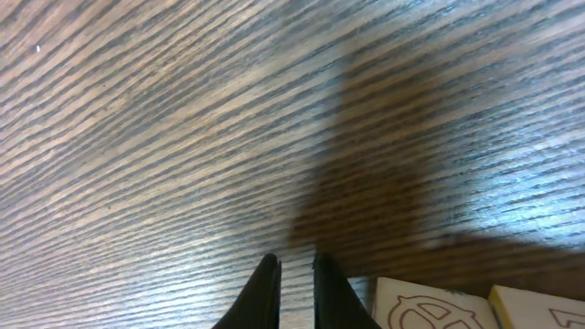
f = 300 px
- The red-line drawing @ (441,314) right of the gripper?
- Yes
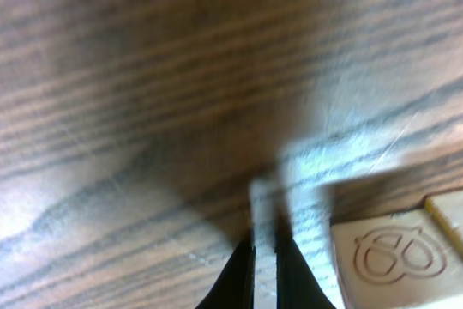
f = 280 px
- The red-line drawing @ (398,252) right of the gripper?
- Yes
